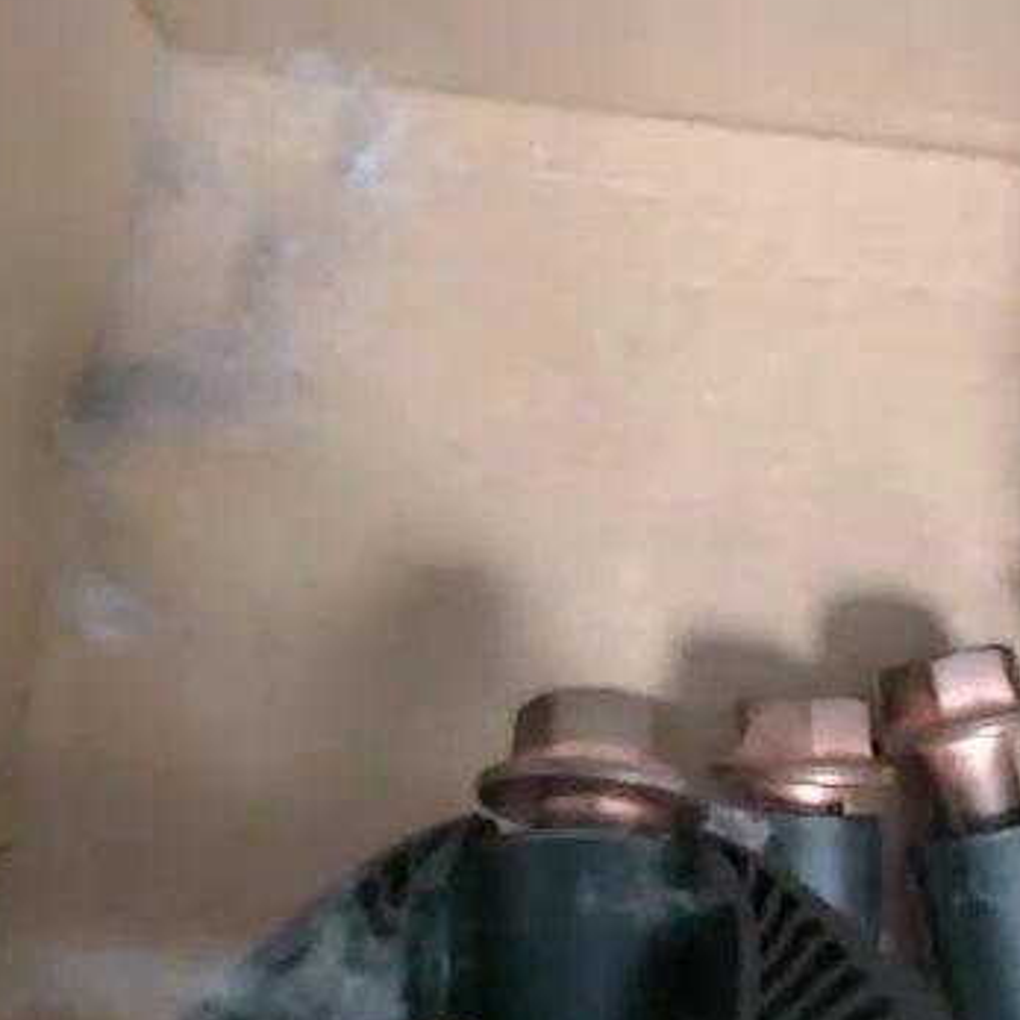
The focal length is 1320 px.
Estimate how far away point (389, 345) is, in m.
0.167
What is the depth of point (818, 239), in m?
0.171
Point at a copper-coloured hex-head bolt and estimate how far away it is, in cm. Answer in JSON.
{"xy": [595, 751], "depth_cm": 11.3}
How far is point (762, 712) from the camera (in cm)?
15.0
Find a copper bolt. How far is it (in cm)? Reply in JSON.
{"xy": [953, 706], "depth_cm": 14.4}
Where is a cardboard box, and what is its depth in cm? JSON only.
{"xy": [318, 330], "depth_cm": 16.7}
